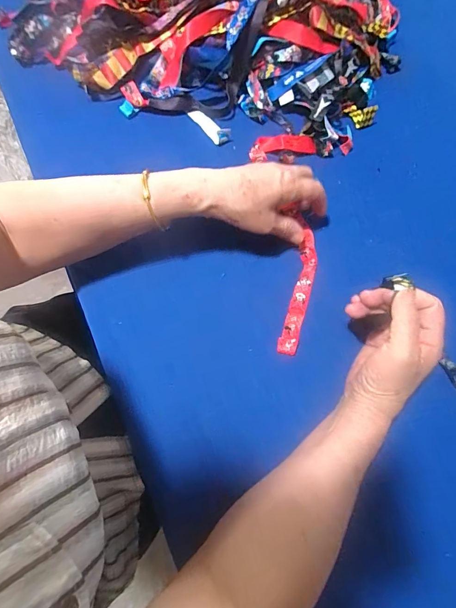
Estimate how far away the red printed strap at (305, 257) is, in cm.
45.2
